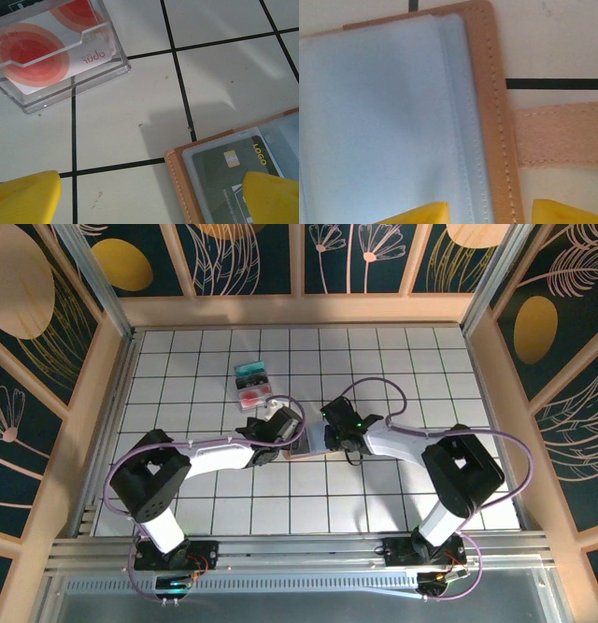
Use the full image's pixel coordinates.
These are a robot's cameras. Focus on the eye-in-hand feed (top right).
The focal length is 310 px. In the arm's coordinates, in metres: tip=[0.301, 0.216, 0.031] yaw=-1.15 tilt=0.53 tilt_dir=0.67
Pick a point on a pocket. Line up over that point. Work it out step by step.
Pocket: pixel (374, 140)
Spot straight below the gripper: (496, 202)
Offset right in the picture ≈ -0.043 m
Offset up in the picture ≈ 0.023 m
Picture right, in the arm's axes = (cos(yaw), sin(yaw)) = (cos(-1.15), sin(-1.15)) = (0.408, -0.913)
Picture up, in the arm's axes = (-sin(yaw), cos(yaw)) = (0.913, 0.408)
Move = offset right × picture right + offset up × picture up = -0.043 × (0.408, -0.913) + 0.023 × (0.913, 0.408) = (0.003, 0.049) m
Goal = tip + move = (0.301, 0.216) + (0.003, 0.049) = (0.304, 0.265) m
Distance to move = √(0.003² + 0.049²) = 0.049 m
Already lined up (within 0.02 m)? 0.049 ≥ 0.02, so no
